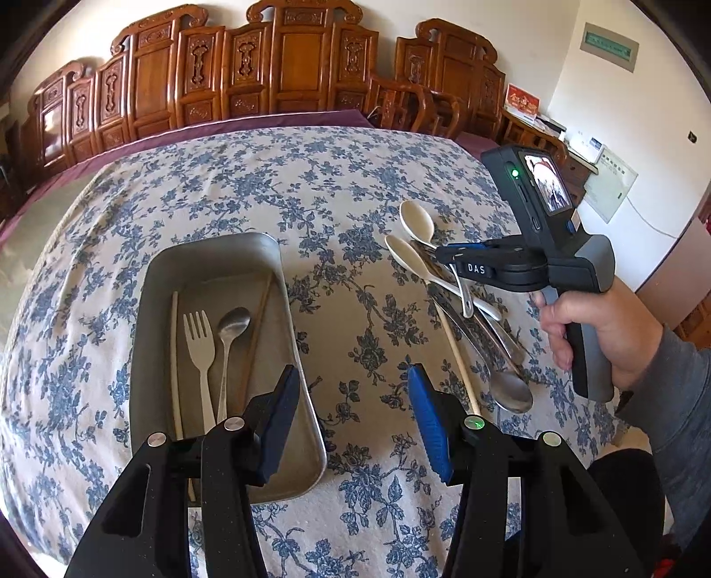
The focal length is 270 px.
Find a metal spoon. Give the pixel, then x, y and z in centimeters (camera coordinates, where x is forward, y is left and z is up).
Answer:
(231, 331), at (21.2, 10.3, -2.5)

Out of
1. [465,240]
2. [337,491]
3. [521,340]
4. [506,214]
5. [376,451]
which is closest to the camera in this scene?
[337,491]

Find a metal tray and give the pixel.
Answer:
[279, 341]

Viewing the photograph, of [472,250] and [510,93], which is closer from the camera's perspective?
[472,250]

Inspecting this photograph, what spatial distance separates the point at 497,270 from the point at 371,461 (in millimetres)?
166

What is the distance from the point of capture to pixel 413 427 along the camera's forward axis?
0.650 feet

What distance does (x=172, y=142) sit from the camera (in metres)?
0.744

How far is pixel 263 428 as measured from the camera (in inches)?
3.07

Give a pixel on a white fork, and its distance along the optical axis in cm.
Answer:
[201, 351], 19.9 cm

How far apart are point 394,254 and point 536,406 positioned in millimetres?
220

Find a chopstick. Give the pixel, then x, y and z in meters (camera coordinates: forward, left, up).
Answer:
[457, 352], at (0.243, -0.096, -0.048)

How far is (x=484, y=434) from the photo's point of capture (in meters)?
0.071

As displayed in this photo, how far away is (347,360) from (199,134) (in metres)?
1.089

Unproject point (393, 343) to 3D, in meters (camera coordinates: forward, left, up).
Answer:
(0.241, -0.034, -0.037)

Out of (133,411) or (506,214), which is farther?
(506,214)

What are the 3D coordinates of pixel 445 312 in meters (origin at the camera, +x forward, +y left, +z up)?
(0.270, -0.092, -0.010)

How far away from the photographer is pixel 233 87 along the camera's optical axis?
0.837 metres

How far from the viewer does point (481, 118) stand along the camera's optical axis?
3.896ft

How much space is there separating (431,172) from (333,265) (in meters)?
0.345

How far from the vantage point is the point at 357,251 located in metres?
0.307

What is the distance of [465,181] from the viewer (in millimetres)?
495
